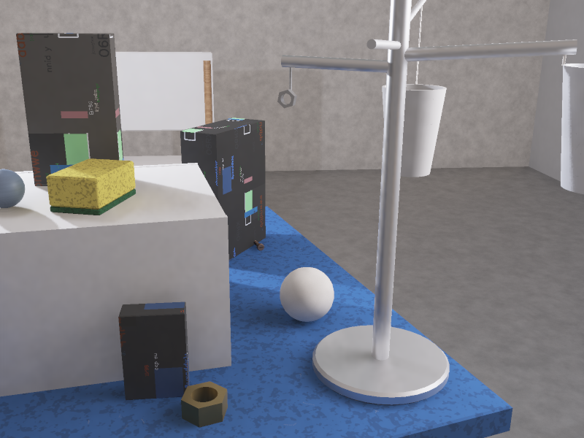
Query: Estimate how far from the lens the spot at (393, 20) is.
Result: 54.7 centimetres
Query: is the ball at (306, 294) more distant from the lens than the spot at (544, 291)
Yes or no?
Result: no
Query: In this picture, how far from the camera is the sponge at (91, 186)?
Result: 60.3 centimetres
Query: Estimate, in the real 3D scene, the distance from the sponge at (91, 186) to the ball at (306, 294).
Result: 27.3 centimetres
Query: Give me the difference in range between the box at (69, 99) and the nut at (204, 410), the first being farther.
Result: 13.6 centimetres
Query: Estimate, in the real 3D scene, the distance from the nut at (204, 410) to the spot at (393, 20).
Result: 38.8 centimetres
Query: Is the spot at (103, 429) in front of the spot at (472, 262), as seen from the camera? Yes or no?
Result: yes
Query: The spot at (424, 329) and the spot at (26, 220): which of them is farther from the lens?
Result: the spot at (424, 329)
